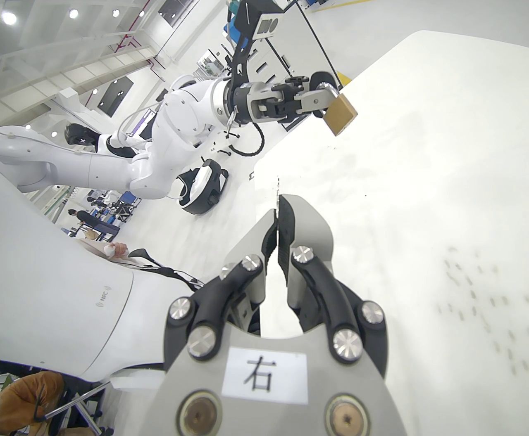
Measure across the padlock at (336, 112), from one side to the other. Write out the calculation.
Actual size ≈ 3.5 cm
Opposite edges: (329, 105), (348, 124)
Size in pixels = √((348 − 329)² + (124 − 105)²) = 27 px
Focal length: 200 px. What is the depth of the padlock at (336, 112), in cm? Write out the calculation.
Distance from the camera = focal length × actual size / size in pixels = 200 × 3.5 / 27 = 25.9 cm
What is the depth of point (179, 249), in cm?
207.7
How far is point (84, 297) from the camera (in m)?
0.320
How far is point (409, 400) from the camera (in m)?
0.168
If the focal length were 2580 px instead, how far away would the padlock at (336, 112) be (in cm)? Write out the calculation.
Distance from the camera = focal length × actual size / size in pixels = 2580 × 3.5 / 27 = 334.4 cm
